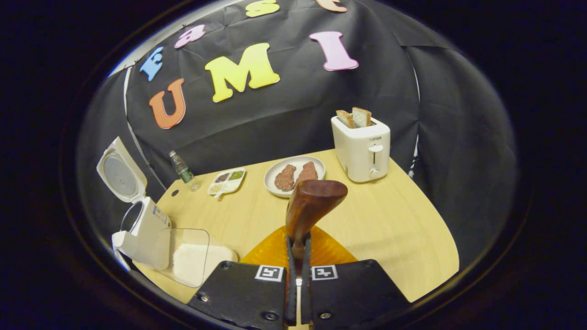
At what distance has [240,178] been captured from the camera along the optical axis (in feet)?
1.797

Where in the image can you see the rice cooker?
(141, 229)

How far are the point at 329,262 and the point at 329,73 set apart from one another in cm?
73.1

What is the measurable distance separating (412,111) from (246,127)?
0.901 metres

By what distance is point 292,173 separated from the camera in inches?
19.72

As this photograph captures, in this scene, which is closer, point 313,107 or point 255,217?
point 255,217

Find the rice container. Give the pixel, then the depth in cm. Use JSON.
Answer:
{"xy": [192, 259], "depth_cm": 23.6}

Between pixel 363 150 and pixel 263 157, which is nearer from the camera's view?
pixel 363 150

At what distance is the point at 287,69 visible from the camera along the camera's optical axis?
52.7cm

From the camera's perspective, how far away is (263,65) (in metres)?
0.517

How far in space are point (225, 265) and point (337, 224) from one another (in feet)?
0.929

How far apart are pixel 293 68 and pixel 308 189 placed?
0.689m

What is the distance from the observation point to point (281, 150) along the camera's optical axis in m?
0.733

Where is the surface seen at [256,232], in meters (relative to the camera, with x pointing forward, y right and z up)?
(0.325, -0.097, -0.180)

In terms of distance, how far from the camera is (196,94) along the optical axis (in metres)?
0.550

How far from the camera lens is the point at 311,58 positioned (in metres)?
0.490

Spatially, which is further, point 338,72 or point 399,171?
point 338,72

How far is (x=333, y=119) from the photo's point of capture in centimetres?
45.3

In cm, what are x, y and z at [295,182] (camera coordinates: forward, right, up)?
(46.0, -0.1, -5.1)

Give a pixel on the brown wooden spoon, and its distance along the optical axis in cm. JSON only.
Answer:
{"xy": [312, 201], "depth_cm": 8.0}
